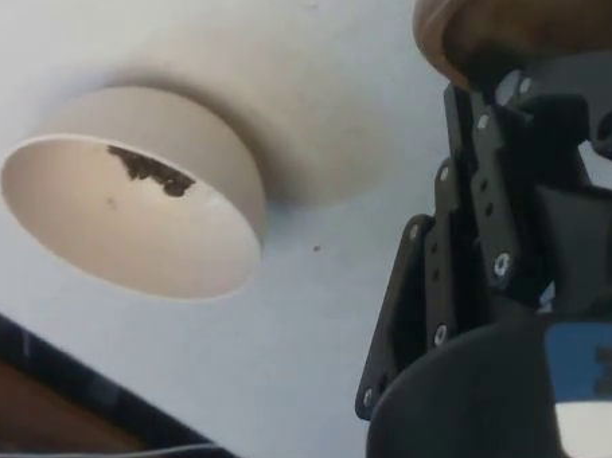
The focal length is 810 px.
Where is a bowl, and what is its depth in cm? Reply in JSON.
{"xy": [135, 196], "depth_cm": 41.8}
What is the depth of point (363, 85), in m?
0.344
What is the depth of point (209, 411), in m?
0.674
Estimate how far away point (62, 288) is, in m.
0.550
